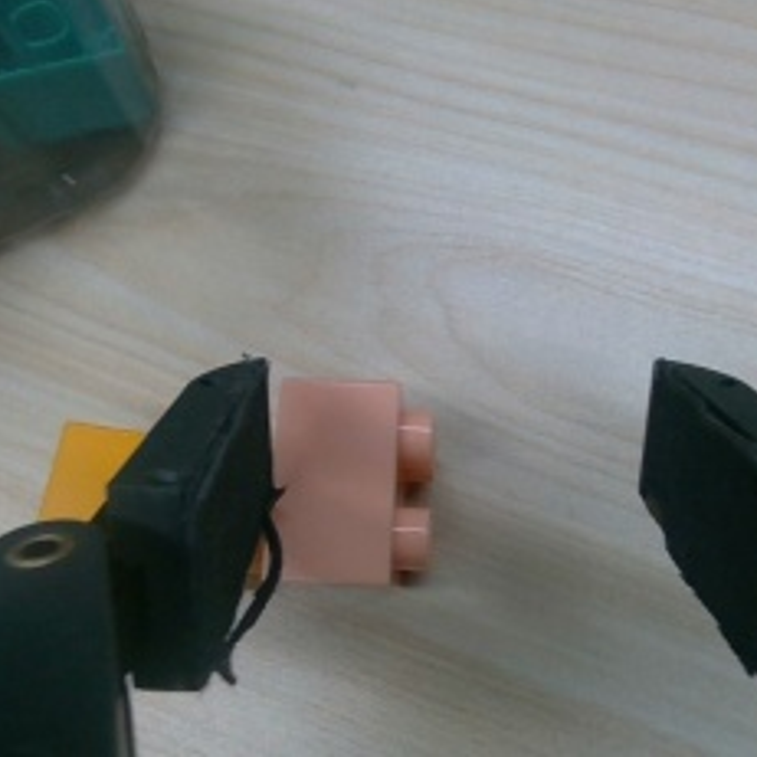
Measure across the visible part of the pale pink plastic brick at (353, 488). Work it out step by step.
Real span ≈ 3.1 cm
Edges: (353, 381), (353, 584)
Apparent span = 584 - 381 = 203 px
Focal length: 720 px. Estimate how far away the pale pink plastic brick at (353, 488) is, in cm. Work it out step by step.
Depth = focal length × real span / apparent span = 720 × 3.1 / 203 = 11.0 cm
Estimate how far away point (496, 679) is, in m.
0.129
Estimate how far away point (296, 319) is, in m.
0.153
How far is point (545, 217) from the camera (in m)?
0.156
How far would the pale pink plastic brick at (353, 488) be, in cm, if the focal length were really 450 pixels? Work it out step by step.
Depth = focal length × real span / apparent span = 450 × 3.1 / 203 = 6.9 cm
